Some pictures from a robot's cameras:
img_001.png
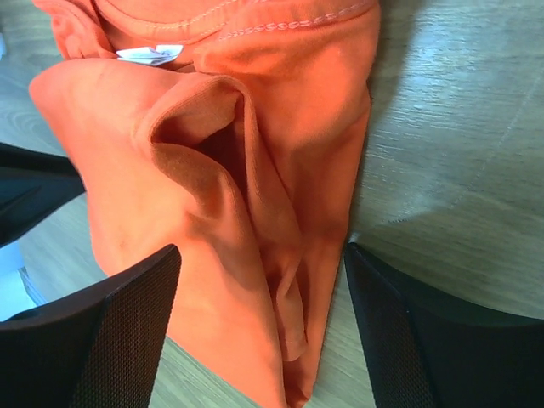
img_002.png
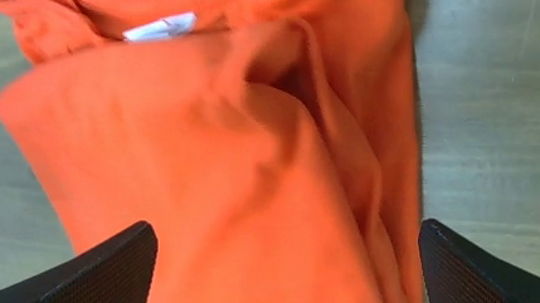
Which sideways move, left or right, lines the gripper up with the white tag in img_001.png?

Left

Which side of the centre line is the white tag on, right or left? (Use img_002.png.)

Left

